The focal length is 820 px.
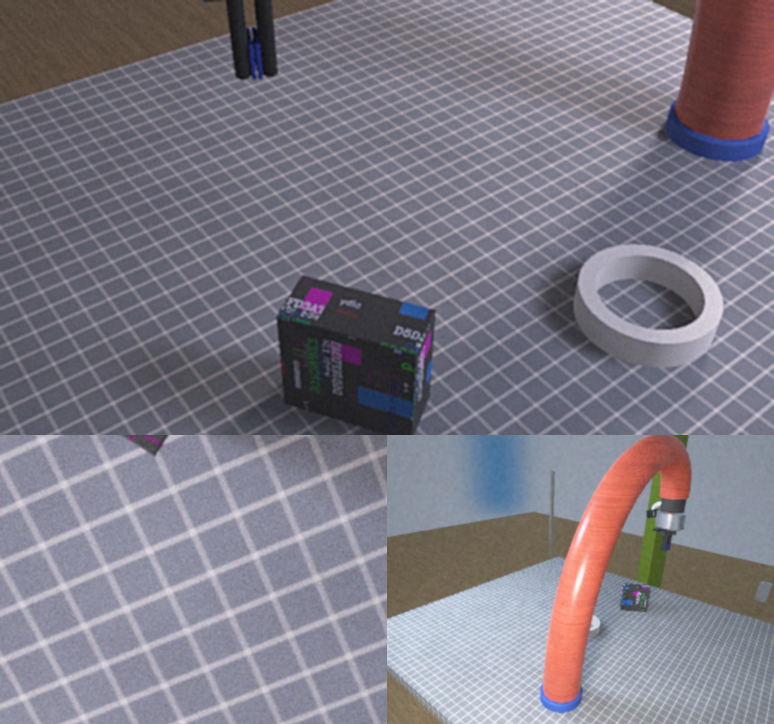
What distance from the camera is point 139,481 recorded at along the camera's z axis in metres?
0.31

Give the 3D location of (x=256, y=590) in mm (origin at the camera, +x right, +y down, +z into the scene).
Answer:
(25, 4, 322)

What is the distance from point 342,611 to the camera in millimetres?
325

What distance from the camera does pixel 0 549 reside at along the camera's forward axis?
0.32 m

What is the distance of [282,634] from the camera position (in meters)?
0.33

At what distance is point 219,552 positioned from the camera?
1.038ft

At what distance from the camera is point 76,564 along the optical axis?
1.041ft

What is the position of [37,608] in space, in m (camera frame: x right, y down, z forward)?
(-0.061, 0.011, 0.323)

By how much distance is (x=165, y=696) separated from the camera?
337 millimetres

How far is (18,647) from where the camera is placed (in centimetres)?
32.9

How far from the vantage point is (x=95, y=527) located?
312mm
